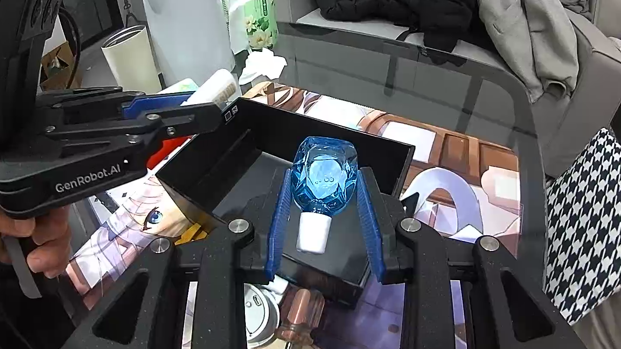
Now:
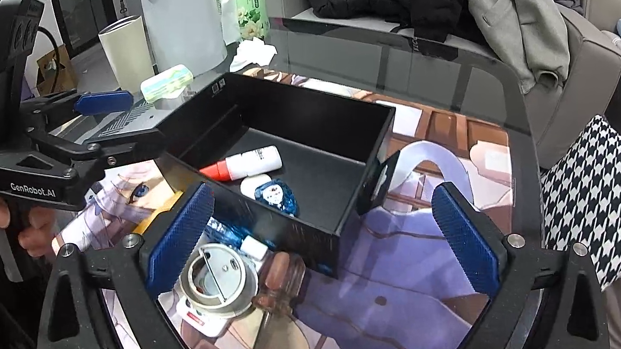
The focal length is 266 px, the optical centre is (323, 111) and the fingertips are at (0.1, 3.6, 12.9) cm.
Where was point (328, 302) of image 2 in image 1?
[344, 330]
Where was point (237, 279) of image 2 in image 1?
[261, 315]
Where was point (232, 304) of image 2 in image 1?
[257, 337]
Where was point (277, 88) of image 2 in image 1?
[293, 118]
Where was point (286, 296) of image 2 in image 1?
[307, 328]
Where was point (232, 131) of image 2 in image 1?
[244, 157]
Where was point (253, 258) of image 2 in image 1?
[274, 291]
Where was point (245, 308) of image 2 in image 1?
[268, 338]
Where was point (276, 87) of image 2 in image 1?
[291, 117]
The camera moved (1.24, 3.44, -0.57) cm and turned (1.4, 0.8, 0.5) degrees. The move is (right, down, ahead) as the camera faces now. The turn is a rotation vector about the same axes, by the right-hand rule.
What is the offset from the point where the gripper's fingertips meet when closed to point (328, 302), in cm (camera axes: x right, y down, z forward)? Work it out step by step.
Match in image 1: (344, 330)
Lens distortion: too large to triangulate
Depth by eye ~ 14.9 cm
Right of the camera ~ 0.3 cm
Down from the camera ~ 13.2 cm
From the fingertips = (right, down, depth) - fingertips = (0.3, 13.2, 14.9) - (0.1, 3.6, 12.9) = (0.2, 9.6, 2.0) cm
Between the fingers? no
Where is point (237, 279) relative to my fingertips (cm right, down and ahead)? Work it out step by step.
Match in image 1: (261, 315)
Lens distortion: too large to triangulate
Depth by eye ~ 14.1 cm
Right of the camera ~ -5.6 cm
Down from the camera ~ 11.0 cm
From the fingertips = (right, down, depth) - fingertips = (-5.6, 11.0, 14.1) - (0.1, 3.6, 12.9) = (-5.7, 7.4, 1.2) cm
Between the fingers? no
